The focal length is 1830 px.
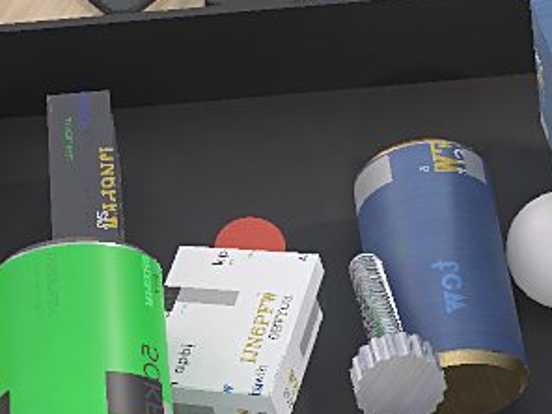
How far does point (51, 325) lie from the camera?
74.5 cm

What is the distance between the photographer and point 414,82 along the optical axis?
97.4cm

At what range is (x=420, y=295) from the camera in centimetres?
83.0

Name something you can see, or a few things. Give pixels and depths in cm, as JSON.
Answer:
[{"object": "can", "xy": [82, 388], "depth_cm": 73.3}, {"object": "bolt", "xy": [392, 357], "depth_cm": 76.1}]

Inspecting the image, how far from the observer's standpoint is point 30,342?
746 mm

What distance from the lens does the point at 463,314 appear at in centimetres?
82.1

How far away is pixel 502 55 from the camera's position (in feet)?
3.155

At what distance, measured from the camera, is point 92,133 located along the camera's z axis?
871 mm
